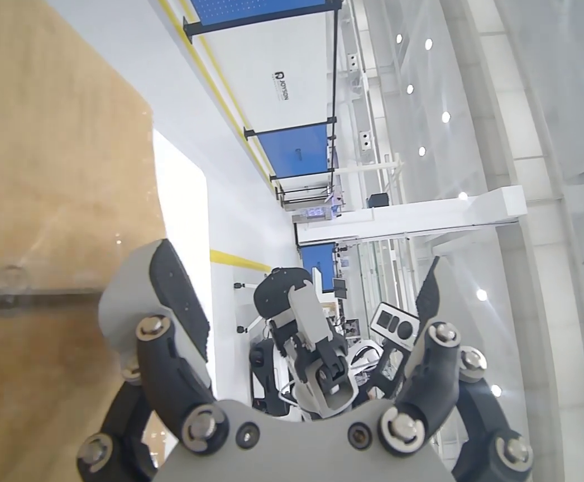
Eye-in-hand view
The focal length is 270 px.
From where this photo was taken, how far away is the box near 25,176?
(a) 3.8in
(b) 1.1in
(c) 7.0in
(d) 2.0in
(a) 3.8in
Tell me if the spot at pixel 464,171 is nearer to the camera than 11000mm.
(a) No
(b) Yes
(b) Yes
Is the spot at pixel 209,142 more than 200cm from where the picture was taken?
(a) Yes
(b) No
(a) Yes
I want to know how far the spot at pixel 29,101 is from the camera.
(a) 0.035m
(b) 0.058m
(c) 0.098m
(c) 0.098m
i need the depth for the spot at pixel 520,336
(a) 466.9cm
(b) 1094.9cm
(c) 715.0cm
(a) 466.9cm
